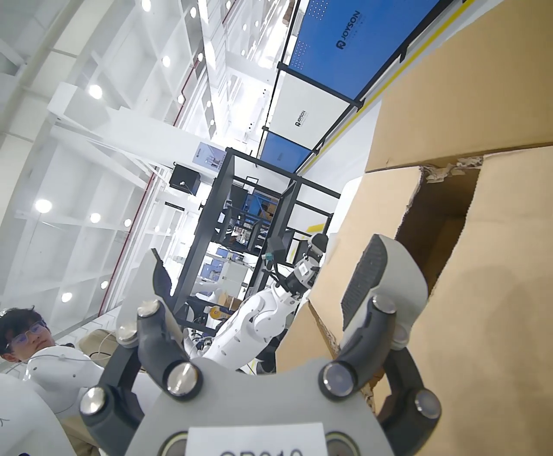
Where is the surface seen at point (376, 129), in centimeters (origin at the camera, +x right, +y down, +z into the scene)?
(16.4, -15.3, 30.4)

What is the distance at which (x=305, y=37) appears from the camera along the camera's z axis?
6.448 feet

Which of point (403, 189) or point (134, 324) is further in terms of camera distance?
point (403, 189)

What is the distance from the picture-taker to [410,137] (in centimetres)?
23.2

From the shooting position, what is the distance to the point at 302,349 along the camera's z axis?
0.316 metres

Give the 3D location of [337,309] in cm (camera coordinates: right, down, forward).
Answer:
(9.2, 10.5, 27.7)

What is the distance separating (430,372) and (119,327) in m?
0.185

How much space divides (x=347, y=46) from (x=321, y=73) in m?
0.425

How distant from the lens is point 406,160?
0.766 ft

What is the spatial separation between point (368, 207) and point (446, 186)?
3.73 inches

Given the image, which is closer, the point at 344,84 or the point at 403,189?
the point at 403,189

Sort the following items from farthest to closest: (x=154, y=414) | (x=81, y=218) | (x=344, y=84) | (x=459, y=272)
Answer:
(x=81, y=218) → (x=344, y=84) → (x=459, y=272) → (x=154, y=414)

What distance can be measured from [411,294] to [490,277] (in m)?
0.089

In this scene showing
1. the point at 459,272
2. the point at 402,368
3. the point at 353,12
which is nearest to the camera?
the point at 402,368

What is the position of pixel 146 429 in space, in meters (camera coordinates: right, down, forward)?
(-0.029, 0.048, 0.049)

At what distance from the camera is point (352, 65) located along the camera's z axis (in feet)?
6.930

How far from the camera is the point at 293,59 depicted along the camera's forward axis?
2241 millimetres

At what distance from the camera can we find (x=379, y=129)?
0.296m

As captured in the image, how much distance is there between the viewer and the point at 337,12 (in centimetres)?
165.9

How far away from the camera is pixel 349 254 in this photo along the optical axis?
298 millimetres

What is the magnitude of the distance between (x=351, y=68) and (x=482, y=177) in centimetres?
274.9

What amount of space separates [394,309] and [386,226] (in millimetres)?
197

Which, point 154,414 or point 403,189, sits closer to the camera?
point 154,414
